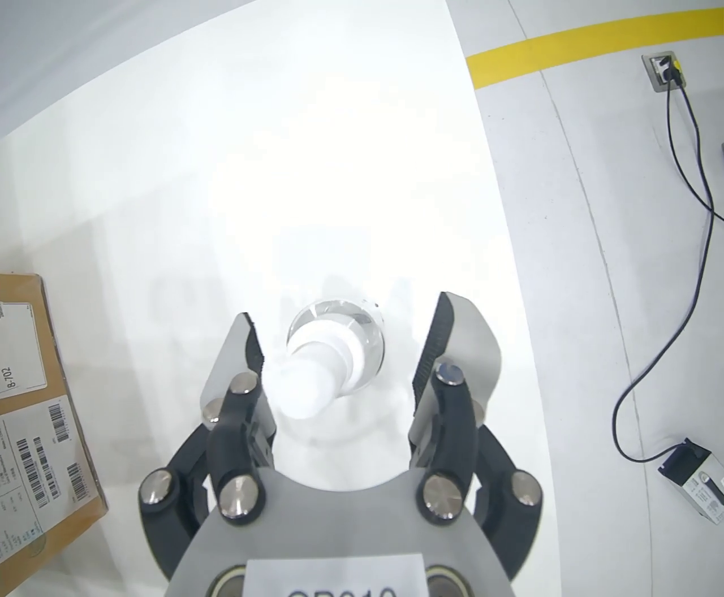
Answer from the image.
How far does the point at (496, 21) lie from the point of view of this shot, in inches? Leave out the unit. 29.0
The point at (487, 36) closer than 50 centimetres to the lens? no
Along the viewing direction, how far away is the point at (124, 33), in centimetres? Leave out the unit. 81.3
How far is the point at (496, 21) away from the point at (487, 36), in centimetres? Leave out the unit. 5.8
